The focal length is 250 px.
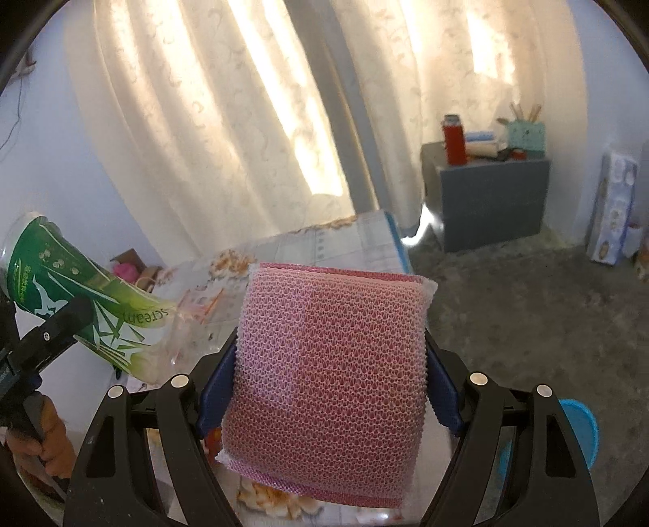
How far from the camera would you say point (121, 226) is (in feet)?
3.401

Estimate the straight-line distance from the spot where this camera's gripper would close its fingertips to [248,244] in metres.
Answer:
0.515

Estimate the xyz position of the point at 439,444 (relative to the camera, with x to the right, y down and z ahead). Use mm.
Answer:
(109, 183, 185)

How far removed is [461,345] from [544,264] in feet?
1.784

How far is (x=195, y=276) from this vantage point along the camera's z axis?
1.859 ft

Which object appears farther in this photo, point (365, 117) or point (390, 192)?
point (390, 192)

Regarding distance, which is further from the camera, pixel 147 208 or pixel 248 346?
pixel 147 208

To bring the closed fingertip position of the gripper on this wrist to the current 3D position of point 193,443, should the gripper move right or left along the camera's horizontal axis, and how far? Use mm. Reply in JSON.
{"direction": "left", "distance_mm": 35}

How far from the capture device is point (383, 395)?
7.0 cm

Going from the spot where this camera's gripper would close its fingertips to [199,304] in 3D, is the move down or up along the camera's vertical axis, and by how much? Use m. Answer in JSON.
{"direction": "down", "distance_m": 0.047}

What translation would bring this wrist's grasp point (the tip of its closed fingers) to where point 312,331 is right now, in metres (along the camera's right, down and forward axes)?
(-0.008, -0.015, -0.050)

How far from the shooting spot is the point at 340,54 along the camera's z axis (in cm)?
66.4

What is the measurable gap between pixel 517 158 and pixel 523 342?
26.93 inches

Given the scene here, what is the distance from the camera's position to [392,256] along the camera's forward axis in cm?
40.3

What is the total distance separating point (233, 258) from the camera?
56.3 centimetres

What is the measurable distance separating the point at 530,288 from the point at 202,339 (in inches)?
40.80

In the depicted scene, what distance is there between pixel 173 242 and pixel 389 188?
1.177 metres

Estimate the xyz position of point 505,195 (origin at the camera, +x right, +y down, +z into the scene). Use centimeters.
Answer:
(70.5, -28.6, 80.2)

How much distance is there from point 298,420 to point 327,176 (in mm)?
1119

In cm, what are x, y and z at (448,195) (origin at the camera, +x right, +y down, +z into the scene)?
(44.7, -27.0, 85.2)

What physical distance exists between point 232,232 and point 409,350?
1391 millimetres

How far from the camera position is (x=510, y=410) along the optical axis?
53mm

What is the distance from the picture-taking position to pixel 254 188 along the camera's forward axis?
1.114m

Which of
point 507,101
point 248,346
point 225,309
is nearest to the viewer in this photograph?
point 248,346

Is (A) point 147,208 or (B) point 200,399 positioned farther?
(A) point 147,208

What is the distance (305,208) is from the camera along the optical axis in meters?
1.147

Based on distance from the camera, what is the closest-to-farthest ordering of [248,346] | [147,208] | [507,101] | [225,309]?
[248,346], [225,309], [507,101], [147,208]
